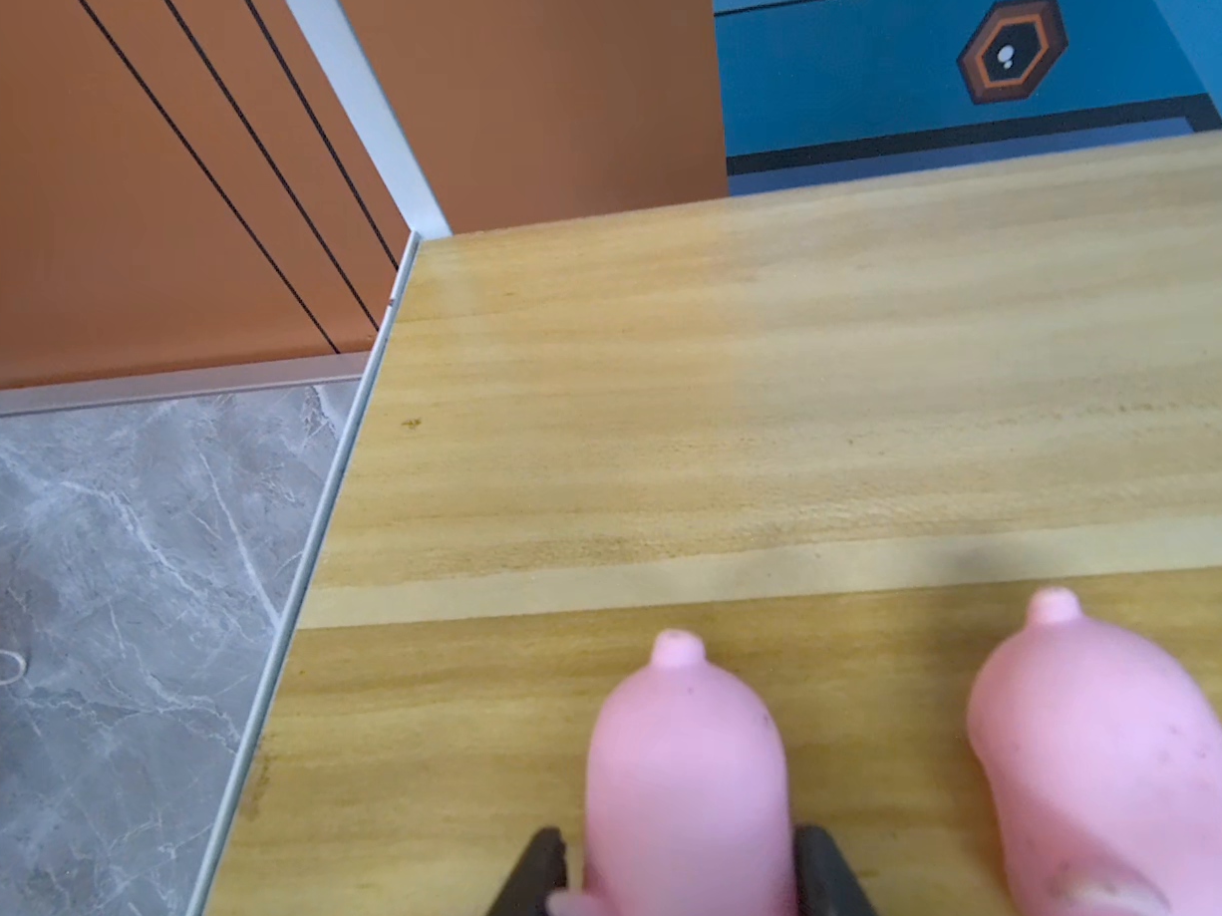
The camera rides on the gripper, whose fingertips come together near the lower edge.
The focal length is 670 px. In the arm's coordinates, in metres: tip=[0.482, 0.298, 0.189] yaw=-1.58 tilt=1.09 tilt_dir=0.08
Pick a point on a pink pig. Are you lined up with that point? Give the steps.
Pink pig: pixel (683, 758)
Where the gripper would land, going straight down: (686, 865)
Gap right in the picture ≈ 0.002 m
Gap up in the picture ≈ 0.008 m
Picture right, in the arm's axes = (cos(yaw), sin(yaw)) = (cos(-1.58), sin(-1.58)) = (-0.009, -1.000)
Picture up, in the arm's axes = (-sin(yaw), cos(yaw)) = (1.000, -0.009)
Move = gap right × picture right + gap up × picture up = 0.002 × (-0.009, -1.000) + 0.008 × (1.000, -0.009) = (0.008, -0.002) m
Goal = tip + move = (0.482, 0.298) + (0.008, -0.002) = (0.490, 0.296) m
Length of the move = √(0.008² + (-0.002)²) = 0.008 m
Lined up (within 0.02 m)? 0.008 < 0.02, so yes
